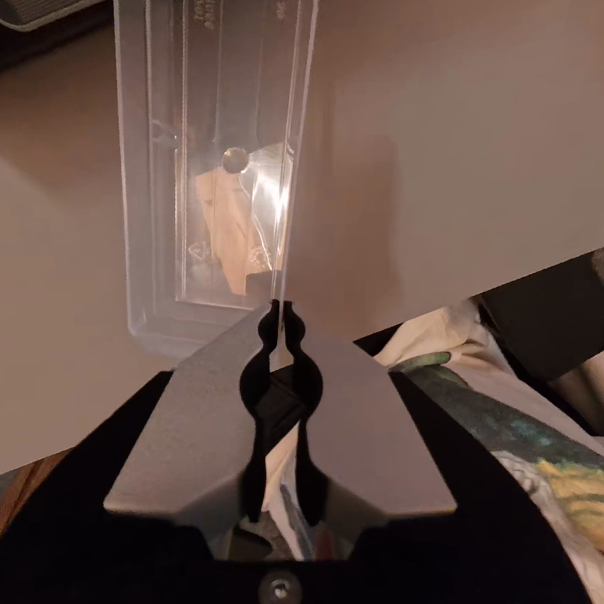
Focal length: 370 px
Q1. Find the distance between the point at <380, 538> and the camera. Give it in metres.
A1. ~0.057 metres

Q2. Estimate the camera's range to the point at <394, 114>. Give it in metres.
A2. ~0.234 metres

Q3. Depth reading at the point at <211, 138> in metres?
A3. ~0.175 metres

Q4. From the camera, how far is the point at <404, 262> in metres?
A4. ~0.281 metres

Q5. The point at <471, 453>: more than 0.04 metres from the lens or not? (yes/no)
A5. yes

